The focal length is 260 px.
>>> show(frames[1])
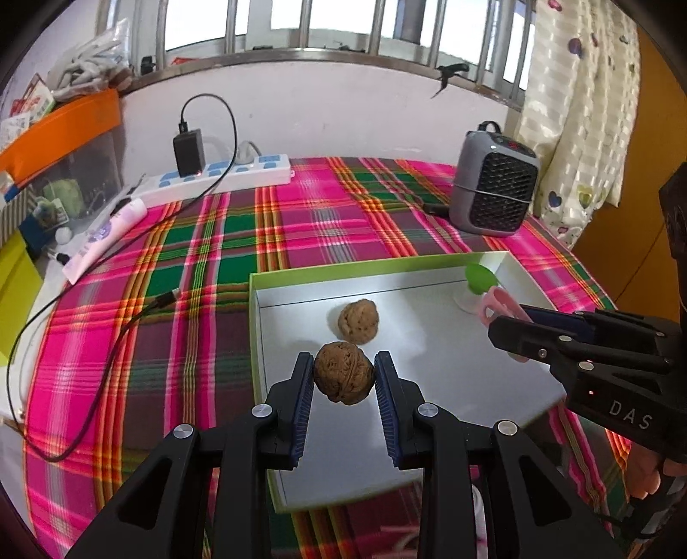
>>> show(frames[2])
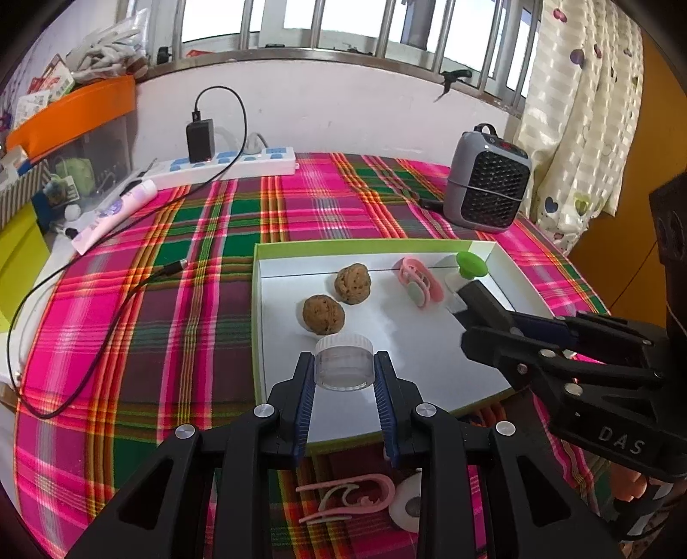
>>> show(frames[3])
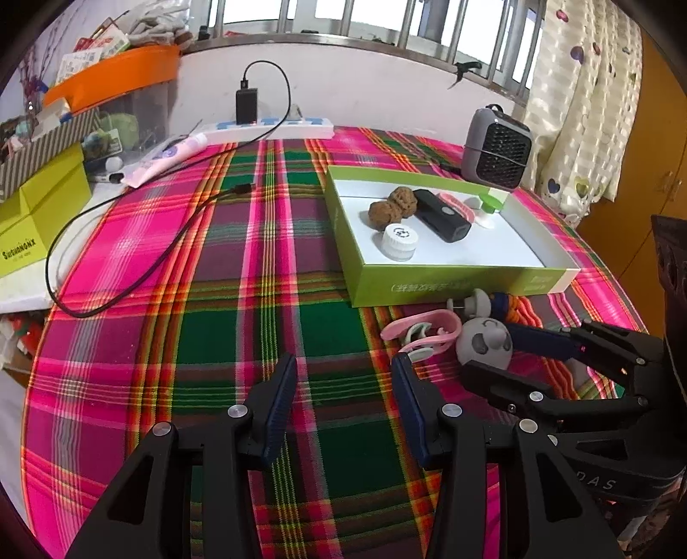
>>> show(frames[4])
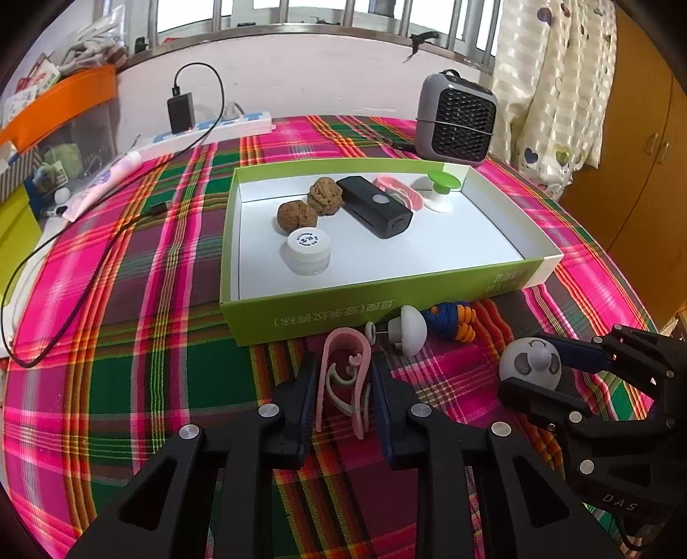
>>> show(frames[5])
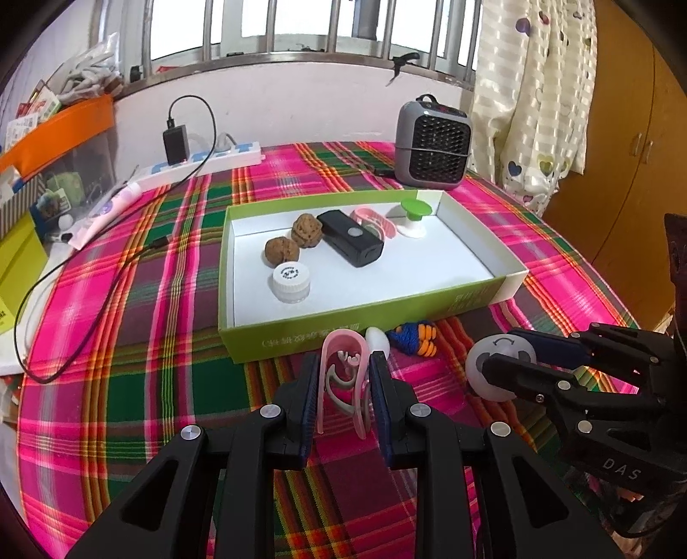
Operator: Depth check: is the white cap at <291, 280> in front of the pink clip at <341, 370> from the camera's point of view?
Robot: Nope
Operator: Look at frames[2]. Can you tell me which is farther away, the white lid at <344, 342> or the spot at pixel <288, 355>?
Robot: The spot at pixel <288, 355>
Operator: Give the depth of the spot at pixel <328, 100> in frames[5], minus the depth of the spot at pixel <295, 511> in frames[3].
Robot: 403 millimeters
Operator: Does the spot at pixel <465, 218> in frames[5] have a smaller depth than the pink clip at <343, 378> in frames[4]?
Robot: Nope
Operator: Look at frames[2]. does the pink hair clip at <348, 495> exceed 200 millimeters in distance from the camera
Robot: Nope
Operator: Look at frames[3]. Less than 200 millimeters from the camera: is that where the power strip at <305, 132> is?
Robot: Nope
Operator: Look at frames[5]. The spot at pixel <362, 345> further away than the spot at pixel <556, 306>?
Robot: Nope
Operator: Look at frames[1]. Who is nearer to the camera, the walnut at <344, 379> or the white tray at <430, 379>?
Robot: The walnut
